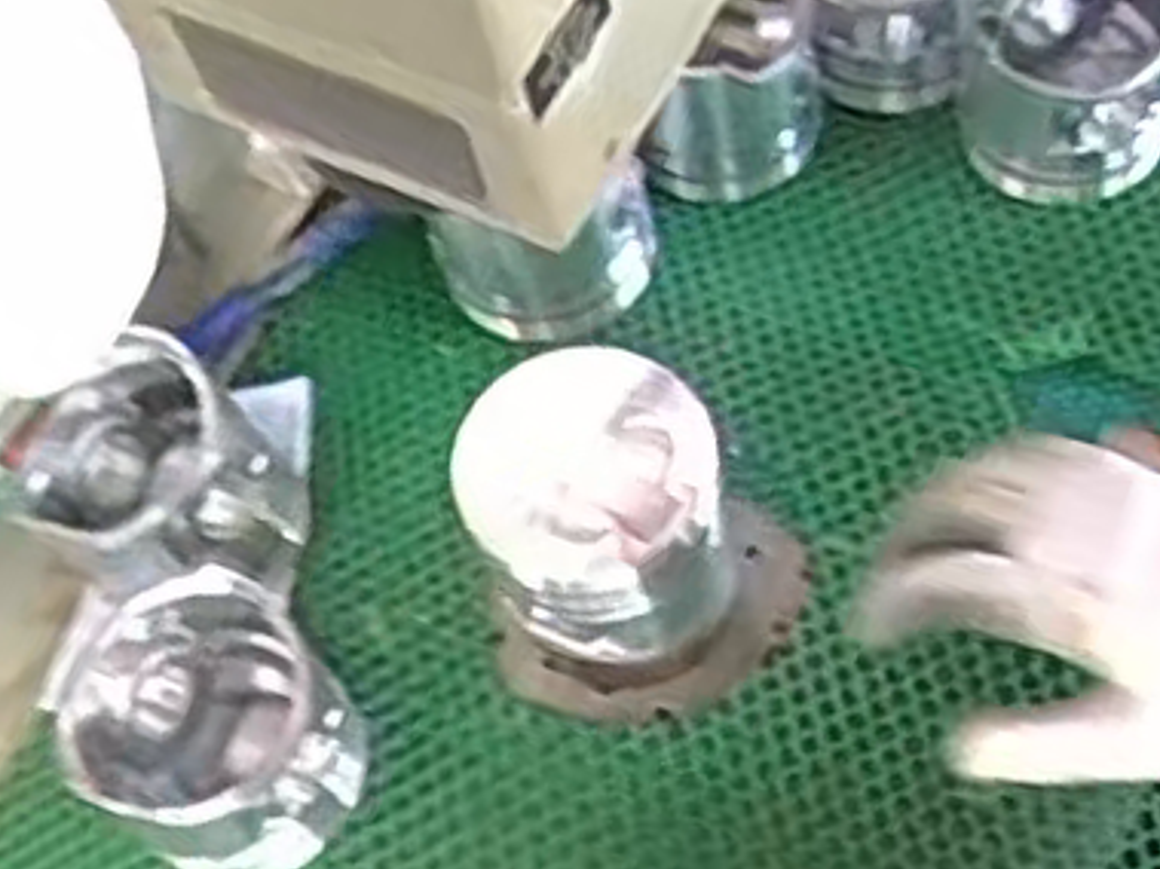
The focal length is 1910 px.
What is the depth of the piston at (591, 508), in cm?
70.2
